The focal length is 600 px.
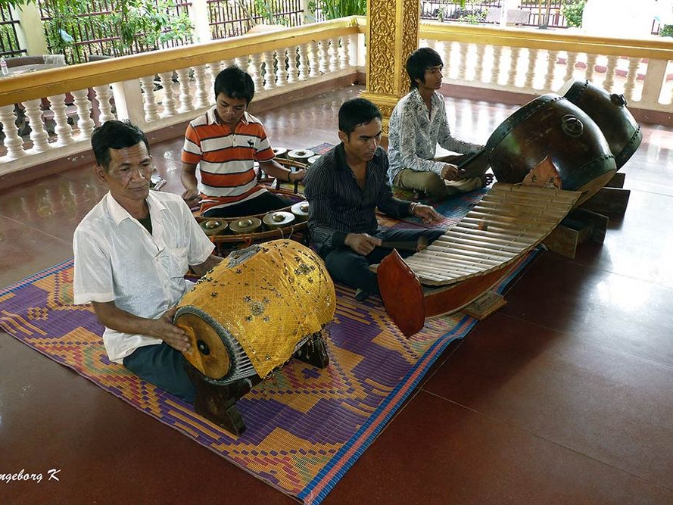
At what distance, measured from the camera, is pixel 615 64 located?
641cm

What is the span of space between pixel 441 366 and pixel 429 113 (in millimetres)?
2190

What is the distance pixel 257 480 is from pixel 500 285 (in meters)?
1.80

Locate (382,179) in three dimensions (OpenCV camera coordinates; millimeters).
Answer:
(256, -406, 3304)

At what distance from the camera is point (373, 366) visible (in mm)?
2702

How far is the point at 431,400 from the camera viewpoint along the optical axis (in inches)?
98.9

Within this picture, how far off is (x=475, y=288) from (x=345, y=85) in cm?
572

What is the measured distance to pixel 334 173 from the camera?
10.2 feet

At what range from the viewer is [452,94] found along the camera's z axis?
7.49m

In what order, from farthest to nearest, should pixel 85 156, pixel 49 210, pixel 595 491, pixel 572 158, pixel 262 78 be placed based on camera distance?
pixel 262 78, pixel 85 156, pixel 49 210, pixel 572 158, pixel 595 491

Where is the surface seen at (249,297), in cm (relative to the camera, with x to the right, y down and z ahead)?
(-30, 16, 209)

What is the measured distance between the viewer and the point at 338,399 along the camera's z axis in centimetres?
250

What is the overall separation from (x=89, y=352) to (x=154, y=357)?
569mm

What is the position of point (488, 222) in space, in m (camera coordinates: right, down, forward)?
(0.80, -0.16, 3.14)

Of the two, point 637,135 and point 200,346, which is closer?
point 200,346

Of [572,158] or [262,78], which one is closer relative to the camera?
[572,158]

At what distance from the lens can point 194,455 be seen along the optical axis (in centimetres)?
227

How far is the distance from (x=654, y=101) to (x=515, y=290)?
424 cm

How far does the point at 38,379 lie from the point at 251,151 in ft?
5.53

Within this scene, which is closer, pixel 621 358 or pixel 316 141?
pixel 621 358

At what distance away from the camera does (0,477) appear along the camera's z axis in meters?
2.21

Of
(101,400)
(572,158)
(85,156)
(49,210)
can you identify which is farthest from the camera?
(85,156)

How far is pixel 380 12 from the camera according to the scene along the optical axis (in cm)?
552
